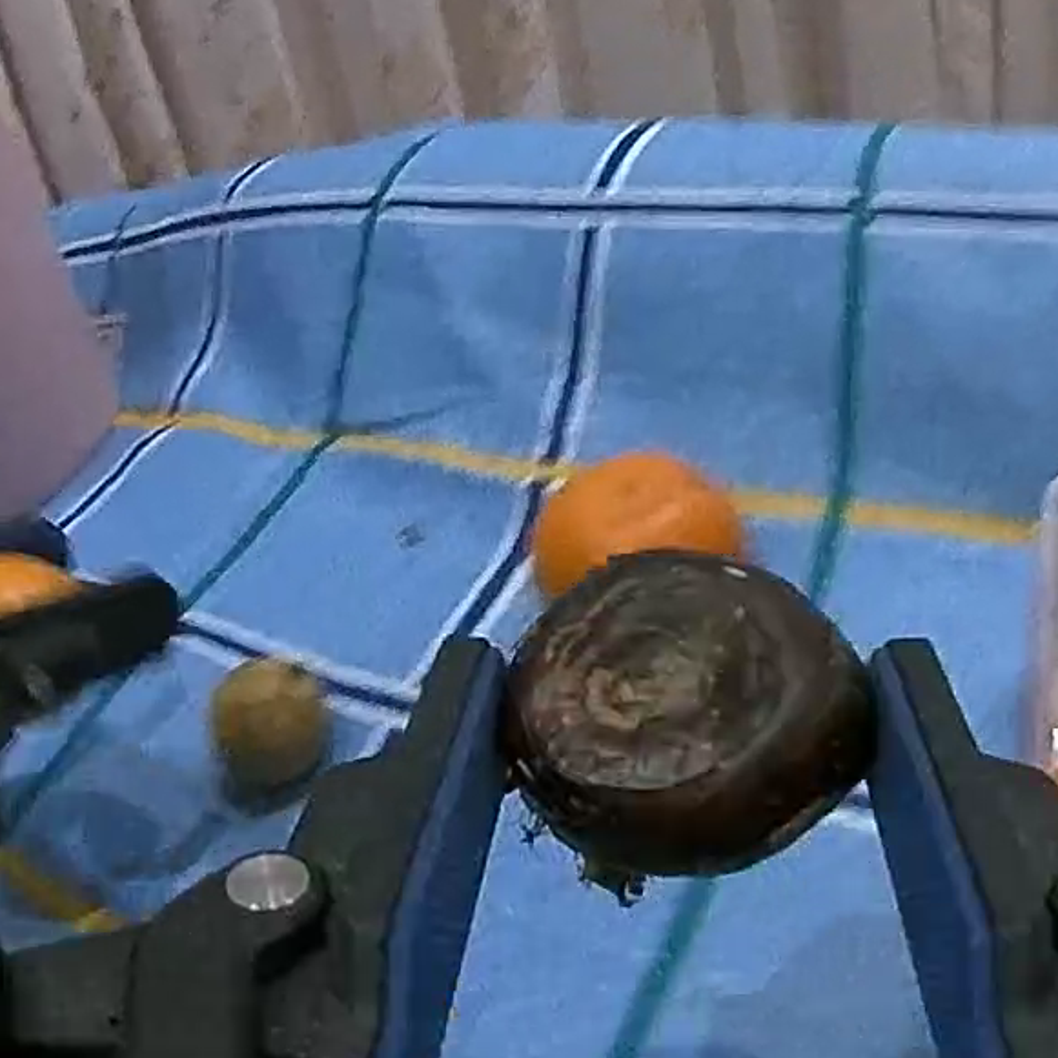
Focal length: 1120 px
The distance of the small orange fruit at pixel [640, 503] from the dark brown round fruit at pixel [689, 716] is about 5.1 inches.
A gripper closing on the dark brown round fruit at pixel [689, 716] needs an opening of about 1.4 inches.
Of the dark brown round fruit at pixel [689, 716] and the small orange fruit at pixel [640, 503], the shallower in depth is the dark brown round fruit.
